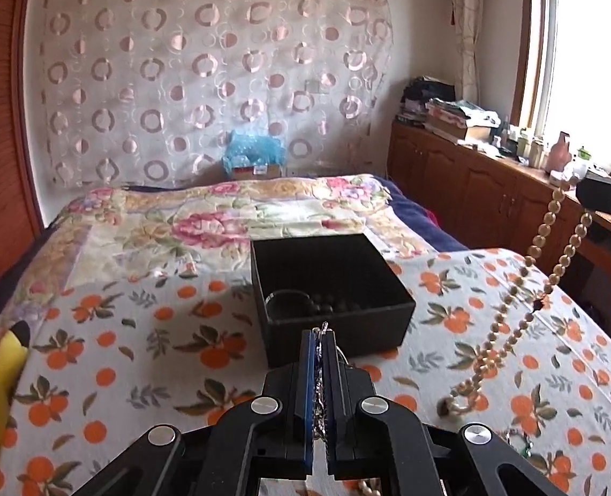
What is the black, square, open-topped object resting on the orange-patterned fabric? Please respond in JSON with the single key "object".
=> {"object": "box"}
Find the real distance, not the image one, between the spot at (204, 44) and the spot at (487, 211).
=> about 6.0 ft
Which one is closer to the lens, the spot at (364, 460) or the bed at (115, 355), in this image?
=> the spot at (364, 460)
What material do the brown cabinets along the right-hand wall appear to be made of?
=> The brown cabinets appear to be made of wood.
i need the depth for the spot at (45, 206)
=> about 5.6 ft
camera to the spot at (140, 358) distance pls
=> about 0.9 ft
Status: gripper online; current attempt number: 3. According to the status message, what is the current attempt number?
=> The current attempt number is 3.
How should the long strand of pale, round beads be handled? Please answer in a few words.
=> Lift gently, without tugging the string.
